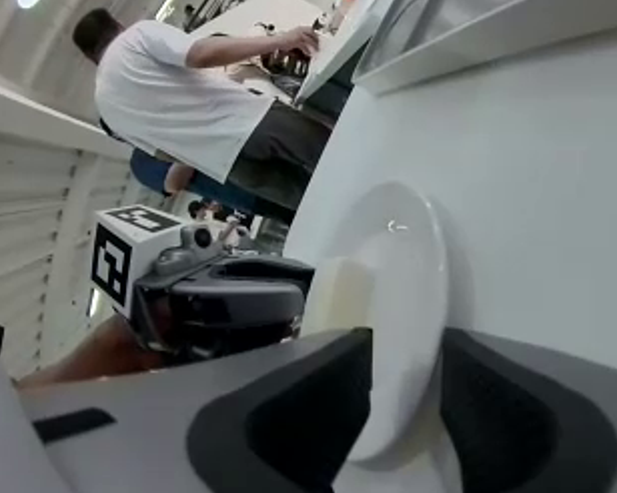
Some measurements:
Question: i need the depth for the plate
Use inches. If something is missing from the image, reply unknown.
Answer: 6.0

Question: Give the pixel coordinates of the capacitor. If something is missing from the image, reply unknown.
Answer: unknown

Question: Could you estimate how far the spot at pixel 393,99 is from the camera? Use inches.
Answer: 10.0

